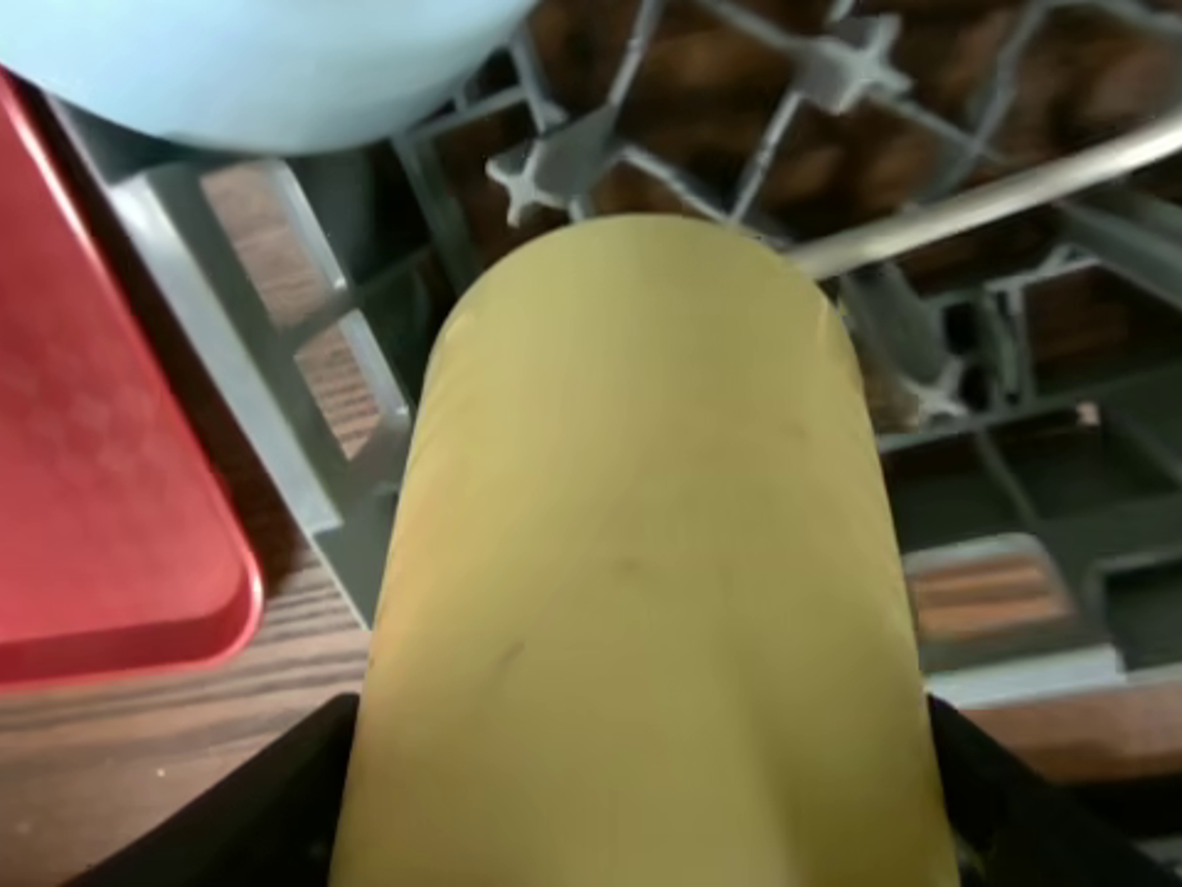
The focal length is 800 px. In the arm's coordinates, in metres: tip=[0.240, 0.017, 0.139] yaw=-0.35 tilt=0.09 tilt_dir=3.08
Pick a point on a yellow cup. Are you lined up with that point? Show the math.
Yellow cup: at (643, 494)
Where the gripper would land: (682, 342)
Offset right in the image ~ 0.001 m
Offset up in the image ~ 0.033 m, ignoring height (the point only appears below the landing spot because of the viewpoint)
Image right, in the arm's axes = (cos(yaw), sin(yaw)) = (cos(-0.35), sin(-0.35)) = (0.939, -0.343)
Image up, in the arm's axes = (-sin(yaw), cos(yaw)) = (0.343, 0.939)
Move = offset right * image right + offset up * image up = 0.001 * (0.939, -0.343) + 0.033 * (0.343, 0.939) = (0.012, 0.031) m
New position = tip + move = (0.240, 0.017) + (0.012, 0.031) = (0.252, 0.048) m
Distance to move = sqrt(0.012**2 + 0.031**2) = 0.033 m
Lined up (within 0.02 m)? 0.033 >= 0.02, so no
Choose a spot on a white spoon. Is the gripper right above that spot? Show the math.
White spoon: at (1136, 144)
Where the gripper would land: (682, 342)
Offset right in the image ~ 0.084 m
Offset up in the image ~ 0.058 m
Image right, in the arm's axes = (cos(yaw), sin(yaw)) = (cos(-0.35), sin(-0.35)) = (0.939, -0.343)
Image up, in the arm's axes = (-sin(yaw), cos(yaw)) = (0.343, 0.939)
Move = offset right * image right + offset up * image up = 0.084 * (0.939, -0.343) + 0.058 * (0.343, 0.939) = (0.099, 0.026) m
New position = tip + move = (0.240, 0.017) + (0.099, 0.026) = (0.339, 0.043) m
Distance to move = sqrt(0.099**2 + 0.026**2) = 0.102 m
Lined up (within 0.02 m)? 0.102 >= 0.02, so no
